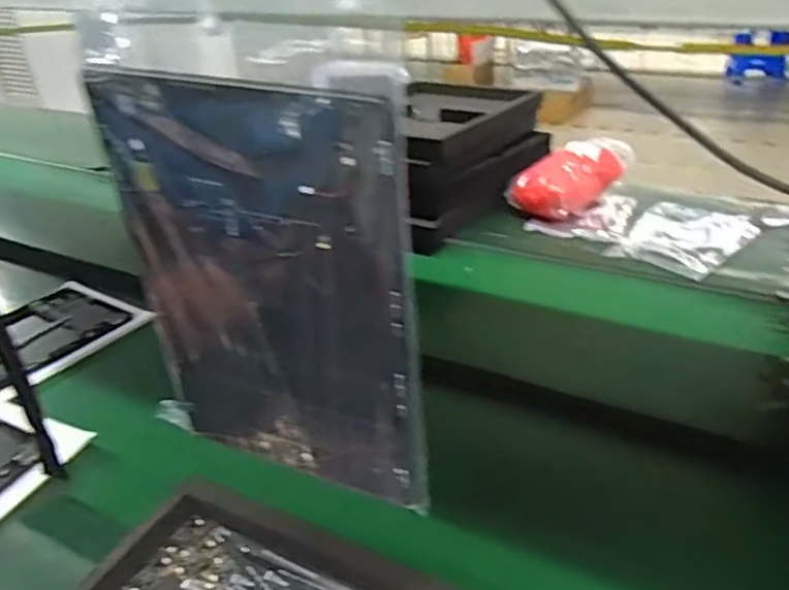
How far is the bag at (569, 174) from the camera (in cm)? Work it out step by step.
Opposite edges: (522, 212), (624, 142)
Physical size ≈ 20.9 cm
Size in pixels = √((624 - 522)² + (212 - 142)²) = 124 px
Focal length ≈ 680 px
Distance = focal length × physical size / size in pixels = 680 × 20.9 / 124 = 114.6 cm
